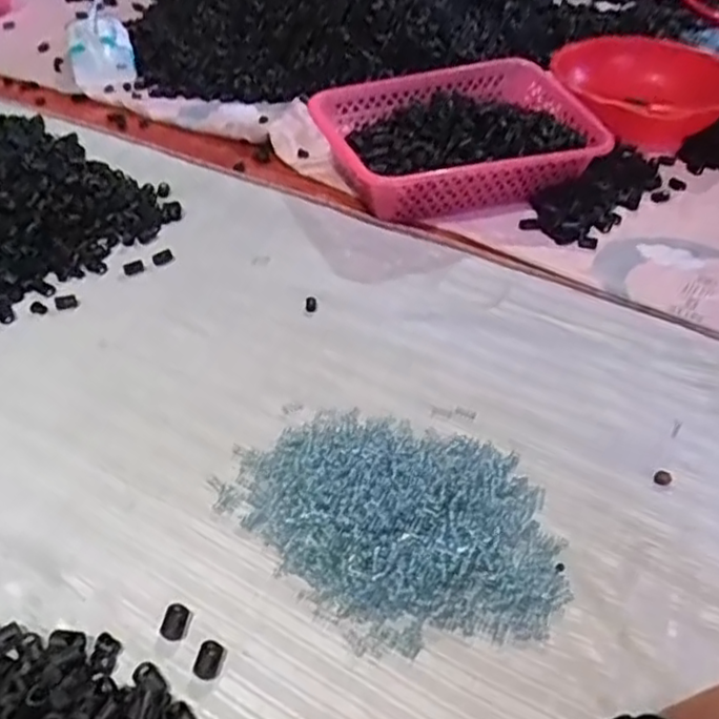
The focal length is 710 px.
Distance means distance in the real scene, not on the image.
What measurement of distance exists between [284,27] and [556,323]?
63.0 cm

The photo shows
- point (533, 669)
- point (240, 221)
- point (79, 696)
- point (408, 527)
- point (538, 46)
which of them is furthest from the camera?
point (538, 46)

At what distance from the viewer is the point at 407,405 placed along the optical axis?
0.58 meters

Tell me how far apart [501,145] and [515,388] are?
310 mm

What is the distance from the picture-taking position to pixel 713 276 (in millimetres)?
756

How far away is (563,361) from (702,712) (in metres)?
0.32

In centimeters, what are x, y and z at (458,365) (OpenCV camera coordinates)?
(8.8, 0.5, 63.1)

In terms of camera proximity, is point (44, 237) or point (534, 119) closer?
point (44, 237)

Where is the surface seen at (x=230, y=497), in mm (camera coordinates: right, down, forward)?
(-92, 99, 509)

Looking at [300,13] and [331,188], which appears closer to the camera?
[331,188]

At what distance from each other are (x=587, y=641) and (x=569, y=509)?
10.1cm

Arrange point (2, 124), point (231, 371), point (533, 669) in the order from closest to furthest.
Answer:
point (533, 669) < point (231, 371) < point (2, 124)

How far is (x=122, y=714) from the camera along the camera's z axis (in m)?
0.39

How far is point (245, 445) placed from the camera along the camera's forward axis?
0.55 m

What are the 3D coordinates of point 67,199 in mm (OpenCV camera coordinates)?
(-295, -162, 724)

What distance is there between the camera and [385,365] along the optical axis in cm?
62.0

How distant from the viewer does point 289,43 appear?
3.324 ft

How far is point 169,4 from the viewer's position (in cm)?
111.4

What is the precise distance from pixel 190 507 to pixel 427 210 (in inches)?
16.73

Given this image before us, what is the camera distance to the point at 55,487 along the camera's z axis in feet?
1.68

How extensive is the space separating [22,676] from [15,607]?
0.199 ft

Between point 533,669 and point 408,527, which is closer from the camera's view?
point 533,669

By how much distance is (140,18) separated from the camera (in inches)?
46.22
